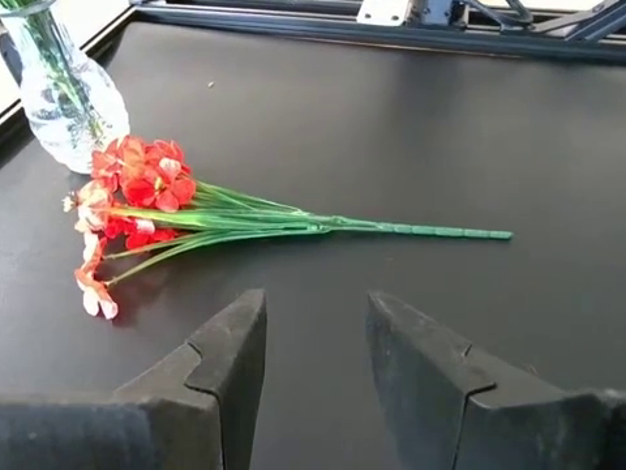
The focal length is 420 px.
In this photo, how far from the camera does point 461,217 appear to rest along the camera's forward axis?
30.8 centimetres

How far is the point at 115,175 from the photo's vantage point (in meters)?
0.27

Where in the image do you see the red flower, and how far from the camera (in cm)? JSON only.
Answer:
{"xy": [142, 196], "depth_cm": 27.3}

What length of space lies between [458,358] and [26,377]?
254 millimetres

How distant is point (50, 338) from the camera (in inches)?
9.68

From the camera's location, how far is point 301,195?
1.062 ft

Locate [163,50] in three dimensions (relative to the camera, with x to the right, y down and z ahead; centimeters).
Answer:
(-17.3, -21.3, 47.7)

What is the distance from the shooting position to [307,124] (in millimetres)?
382

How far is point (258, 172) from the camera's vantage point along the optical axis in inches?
13.44

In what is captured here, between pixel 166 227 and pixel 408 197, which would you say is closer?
pixel 166 227

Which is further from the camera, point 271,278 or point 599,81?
point 599,81

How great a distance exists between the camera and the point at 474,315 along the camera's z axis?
257 mm

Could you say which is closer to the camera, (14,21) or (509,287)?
(14,21)

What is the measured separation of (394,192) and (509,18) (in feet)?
0.90

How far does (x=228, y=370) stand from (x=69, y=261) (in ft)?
0.89

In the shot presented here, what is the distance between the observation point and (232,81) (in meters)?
0.43

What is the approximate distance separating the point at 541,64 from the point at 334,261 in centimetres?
32.4

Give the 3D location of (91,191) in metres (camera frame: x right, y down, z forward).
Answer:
(-0.134, -0.027, 0.247)
